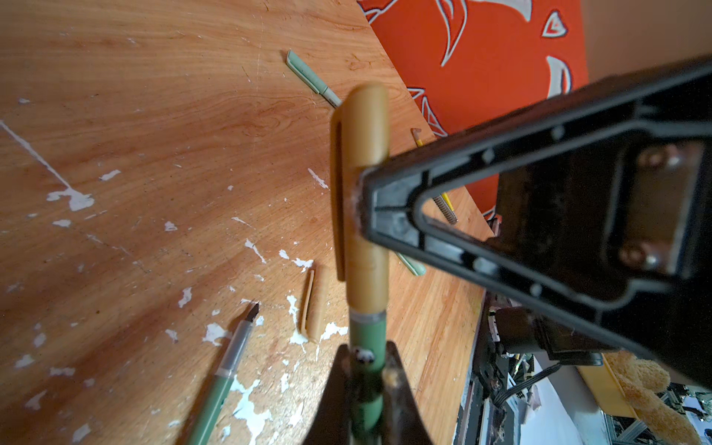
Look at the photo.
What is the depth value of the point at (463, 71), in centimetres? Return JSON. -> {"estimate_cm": 55.8}
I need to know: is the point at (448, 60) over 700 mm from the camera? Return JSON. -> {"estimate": false}
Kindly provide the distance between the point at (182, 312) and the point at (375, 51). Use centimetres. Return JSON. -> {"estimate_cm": 52.3}
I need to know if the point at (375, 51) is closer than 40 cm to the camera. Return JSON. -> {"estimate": false}
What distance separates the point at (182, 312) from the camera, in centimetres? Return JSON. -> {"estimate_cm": 15.5}
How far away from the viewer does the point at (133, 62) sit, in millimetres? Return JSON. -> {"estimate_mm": 188}
